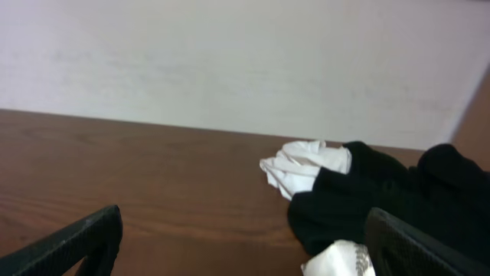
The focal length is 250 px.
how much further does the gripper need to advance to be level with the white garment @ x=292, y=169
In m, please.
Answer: About 0.28 m
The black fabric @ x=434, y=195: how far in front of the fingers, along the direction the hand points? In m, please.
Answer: About 0.23 m
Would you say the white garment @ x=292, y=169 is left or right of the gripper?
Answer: Right
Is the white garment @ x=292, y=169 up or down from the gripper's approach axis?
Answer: Down
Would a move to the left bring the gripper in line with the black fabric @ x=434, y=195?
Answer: Nope
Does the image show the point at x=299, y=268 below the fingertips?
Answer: Yep
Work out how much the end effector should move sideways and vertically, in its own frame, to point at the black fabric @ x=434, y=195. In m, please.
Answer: Right by 0.29 m, down by 0.16 m
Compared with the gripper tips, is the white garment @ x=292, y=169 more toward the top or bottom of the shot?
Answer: Top
